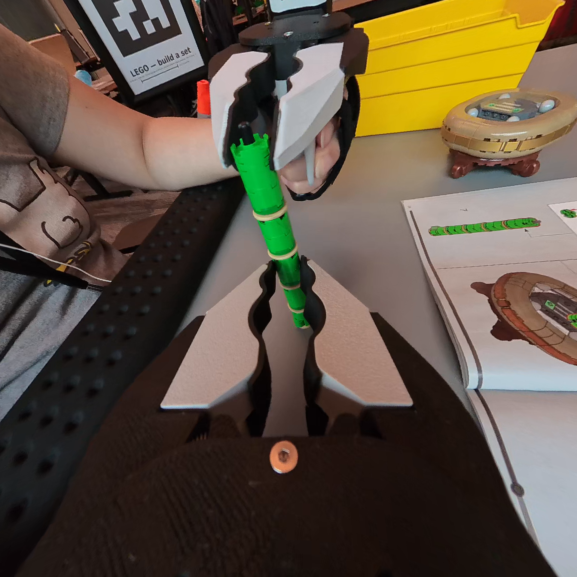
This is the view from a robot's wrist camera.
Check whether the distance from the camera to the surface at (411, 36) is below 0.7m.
yes
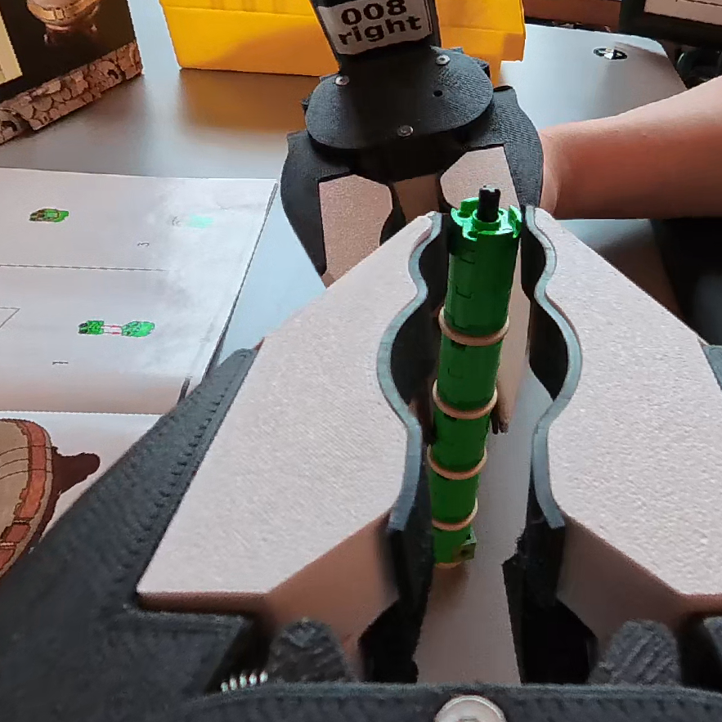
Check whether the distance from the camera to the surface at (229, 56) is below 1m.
yes
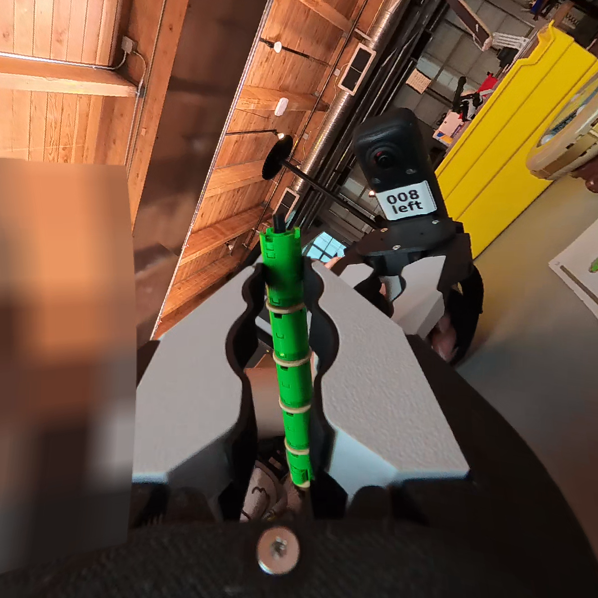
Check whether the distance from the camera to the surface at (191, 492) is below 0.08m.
yes
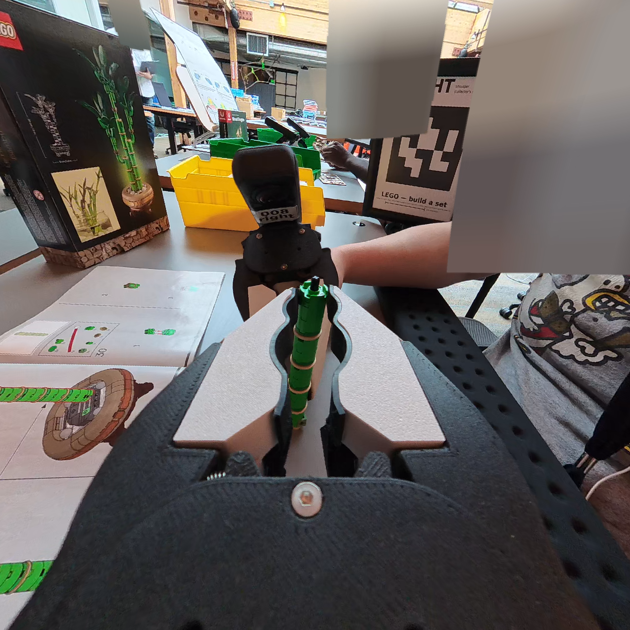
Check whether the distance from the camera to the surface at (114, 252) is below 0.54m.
yes
